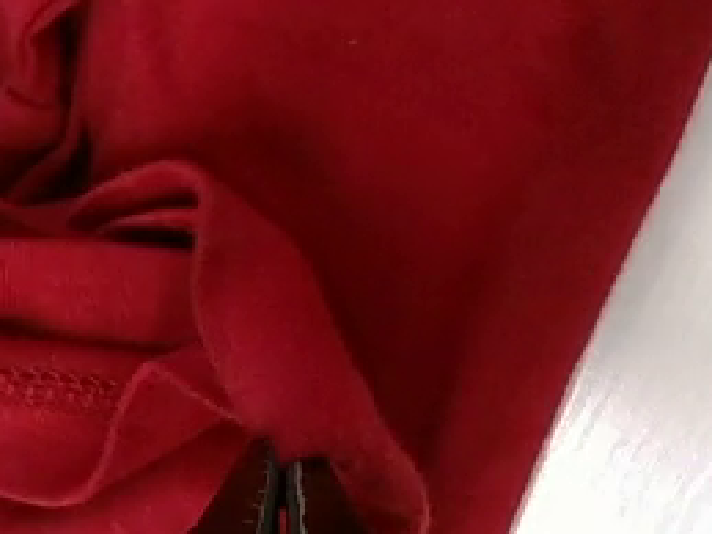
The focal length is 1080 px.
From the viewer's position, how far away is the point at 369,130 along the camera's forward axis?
0.175 meters

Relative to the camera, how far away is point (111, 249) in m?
0.176

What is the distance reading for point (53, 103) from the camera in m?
0.189

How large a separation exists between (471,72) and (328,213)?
32 mm

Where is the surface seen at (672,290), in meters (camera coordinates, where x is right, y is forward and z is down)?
(0.049, 0.173, 0.004)

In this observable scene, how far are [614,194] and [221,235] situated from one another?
0.061 meters

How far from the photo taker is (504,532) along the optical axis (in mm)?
187

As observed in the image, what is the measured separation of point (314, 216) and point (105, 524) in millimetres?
64

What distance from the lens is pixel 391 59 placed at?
0.171 meters

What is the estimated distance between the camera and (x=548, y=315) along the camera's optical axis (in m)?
0.176

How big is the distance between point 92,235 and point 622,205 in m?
0.087

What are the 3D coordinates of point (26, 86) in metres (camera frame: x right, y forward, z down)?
(-0.057, 0.187, -0.031)

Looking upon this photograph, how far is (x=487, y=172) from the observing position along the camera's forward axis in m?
0.172

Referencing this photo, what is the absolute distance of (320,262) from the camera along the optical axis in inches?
7.15

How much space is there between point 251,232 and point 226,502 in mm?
64

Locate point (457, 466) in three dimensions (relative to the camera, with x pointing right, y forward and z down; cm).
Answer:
(1.7, 18.3, 3.3)

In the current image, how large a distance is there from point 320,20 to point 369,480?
0.233 ft

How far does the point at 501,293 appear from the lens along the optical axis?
0.176m
